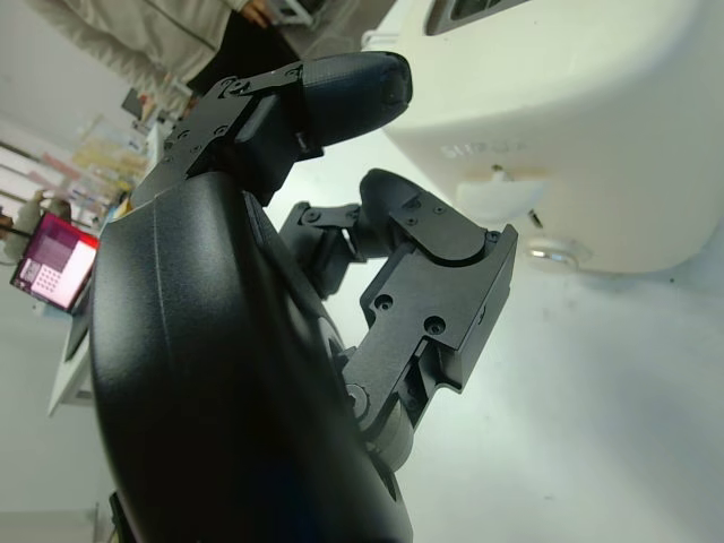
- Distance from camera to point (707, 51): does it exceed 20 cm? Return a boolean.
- False
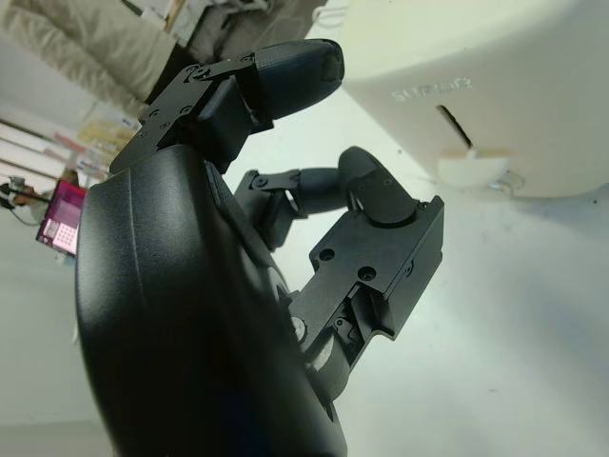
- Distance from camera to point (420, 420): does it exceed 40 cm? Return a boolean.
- False
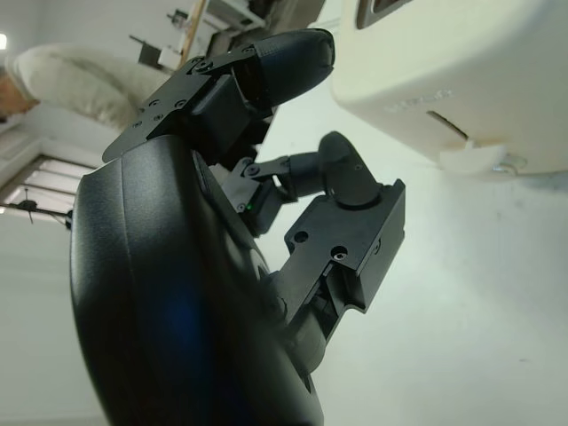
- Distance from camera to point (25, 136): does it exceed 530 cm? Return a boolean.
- False
